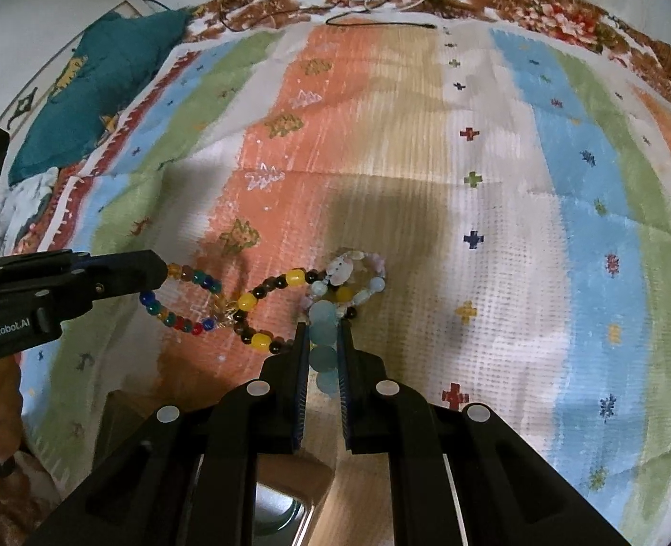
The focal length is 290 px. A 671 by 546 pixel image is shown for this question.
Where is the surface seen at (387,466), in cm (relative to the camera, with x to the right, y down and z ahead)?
(3.3, 12.2, 15.3)

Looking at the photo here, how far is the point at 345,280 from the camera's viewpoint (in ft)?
0.675

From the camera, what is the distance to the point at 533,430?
0.141 metres

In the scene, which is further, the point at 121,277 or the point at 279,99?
the point at 279,99

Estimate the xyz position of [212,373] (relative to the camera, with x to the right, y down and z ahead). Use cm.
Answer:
(-9.1, 7.6, 19.6)

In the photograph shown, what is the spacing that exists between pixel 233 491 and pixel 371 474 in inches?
5.66

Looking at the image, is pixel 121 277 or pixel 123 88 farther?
pixel 123 88

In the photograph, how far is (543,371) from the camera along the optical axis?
156 mm

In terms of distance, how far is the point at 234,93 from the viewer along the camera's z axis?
0.347 m

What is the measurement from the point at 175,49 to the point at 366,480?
2.890 ft

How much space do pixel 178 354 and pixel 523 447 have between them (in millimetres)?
232

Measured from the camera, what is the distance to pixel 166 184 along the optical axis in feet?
0.935

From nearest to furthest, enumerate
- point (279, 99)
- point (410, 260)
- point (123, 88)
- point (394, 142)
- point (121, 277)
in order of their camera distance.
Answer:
point (121, 277), point (410, 260), point (394, 142), point (279, 99), point (123, 88)

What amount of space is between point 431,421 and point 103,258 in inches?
6.07

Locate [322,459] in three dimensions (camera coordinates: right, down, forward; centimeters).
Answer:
(-0.7, 12.3, 16.5)

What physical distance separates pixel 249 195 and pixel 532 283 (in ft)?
0.826

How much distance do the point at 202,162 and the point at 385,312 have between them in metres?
0.250

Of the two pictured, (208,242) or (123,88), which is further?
(123,88)

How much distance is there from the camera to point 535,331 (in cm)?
16.7

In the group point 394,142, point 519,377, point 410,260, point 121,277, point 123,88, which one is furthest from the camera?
point 123,88

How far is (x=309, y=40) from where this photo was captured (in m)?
0.372

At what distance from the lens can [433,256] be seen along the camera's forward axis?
0.205 meters

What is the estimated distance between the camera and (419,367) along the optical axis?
0.176m
